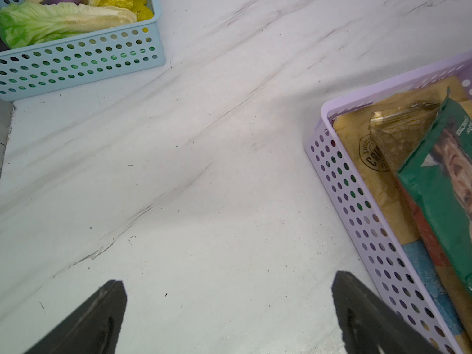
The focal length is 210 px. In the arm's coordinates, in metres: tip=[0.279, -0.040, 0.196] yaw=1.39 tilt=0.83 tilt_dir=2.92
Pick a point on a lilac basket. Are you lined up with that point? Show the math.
Lilac basket: at (359, 207)
Going straight down, the gripper lands at: (208, 263)
Gap right in the image ≈ 0.172 m
Gap up in the image ≈ 0.057 m
Image right, in the arm's axes = (cos(yaw), sin(yaw)) = (cos(1.39), sin(1.39)) = (0.180, 0.984)
Image up, in the arm's axes = (-sin(yaw), cos(yaw)) = (-0.984, 0.180)
Move = gap right * image right + gap up * image up = 0.172 * (0.180, 0.984) + 0.057 * (-0.984, 0.180) = (-0.025, 0.180) m
Goal = tip + move = (0.279, -0.040) + (-0.025, 0.180) = (0.254, 0.140) m
Length of the move = sqrt((-0.025)^2 + 0.180^2) = 0.182 m
Lined up (within 0.02 m)? 0.182 >= 0.02, so no
